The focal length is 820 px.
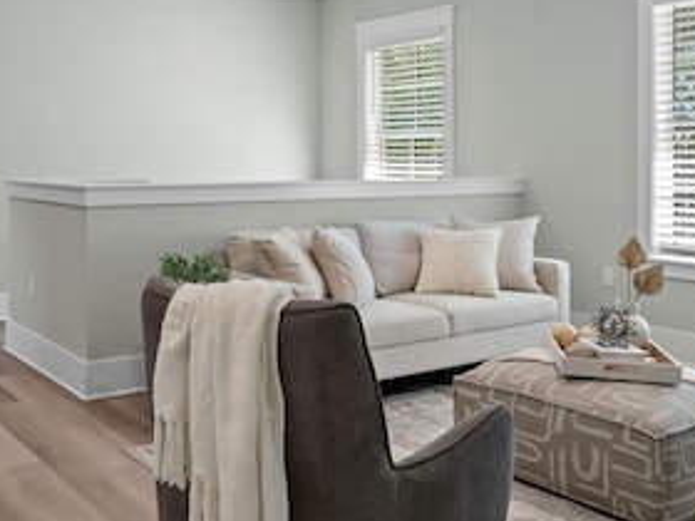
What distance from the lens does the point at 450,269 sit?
196 inches

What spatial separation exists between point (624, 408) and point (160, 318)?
1740 mm

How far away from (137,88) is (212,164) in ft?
3.28

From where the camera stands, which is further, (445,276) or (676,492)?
(445,276)

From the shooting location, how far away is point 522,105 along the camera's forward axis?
20.5ft

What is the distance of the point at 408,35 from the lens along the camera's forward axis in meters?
7.01

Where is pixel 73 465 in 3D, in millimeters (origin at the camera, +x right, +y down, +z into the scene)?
(-1115, 834, 3289)

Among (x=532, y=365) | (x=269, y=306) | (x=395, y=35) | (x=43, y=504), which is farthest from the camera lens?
(x=395, y=35)

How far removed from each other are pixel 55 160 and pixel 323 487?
508 cm

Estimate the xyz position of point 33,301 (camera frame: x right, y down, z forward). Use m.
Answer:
(-1.85, 0.25, 4.67)

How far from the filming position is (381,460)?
1.89 meters

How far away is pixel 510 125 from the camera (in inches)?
250

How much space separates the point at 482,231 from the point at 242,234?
4.86ft

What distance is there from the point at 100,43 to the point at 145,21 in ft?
1.57

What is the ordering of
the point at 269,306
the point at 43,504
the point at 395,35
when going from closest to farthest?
the point at 269,306 < the point at 43,504 < the point at 395,35

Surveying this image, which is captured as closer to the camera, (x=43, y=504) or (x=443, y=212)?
(x=43, y=504)

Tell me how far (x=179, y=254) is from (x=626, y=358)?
2.22 m

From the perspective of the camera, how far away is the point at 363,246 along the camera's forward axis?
16.2 ft

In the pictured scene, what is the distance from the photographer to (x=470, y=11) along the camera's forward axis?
6501 millimetres

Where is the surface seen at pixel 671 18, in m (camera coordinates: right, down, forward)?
(1.93, -1.50, 5.43)

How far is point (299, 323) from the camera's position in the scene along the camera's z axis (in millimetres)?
1751

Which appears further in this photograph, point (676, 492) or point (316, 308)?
point (676, 492)

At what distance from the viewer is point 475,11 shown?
6.46 m
